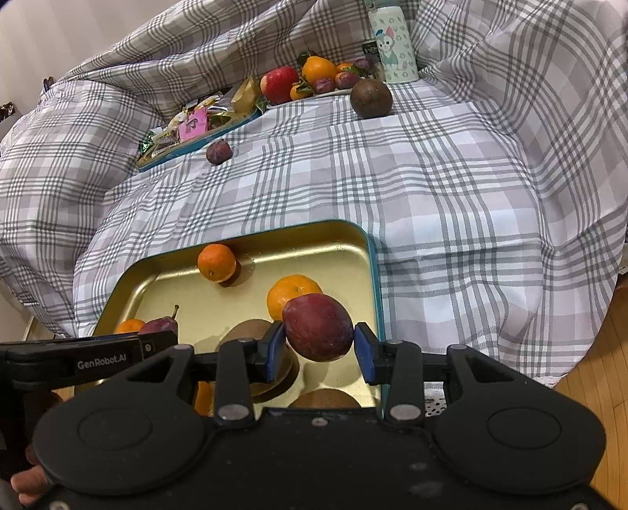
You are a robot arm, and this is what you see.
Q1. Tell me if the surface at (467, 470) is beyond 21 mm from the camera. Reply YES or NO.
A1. YES

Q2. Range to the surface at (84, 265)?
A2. That's 39.0 cm.

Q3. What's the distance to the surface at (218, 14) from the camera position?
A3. Somewhere near 44.6 cm.

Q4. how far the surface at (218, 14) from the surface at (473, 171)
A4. Around 60.9 cm, point to point.

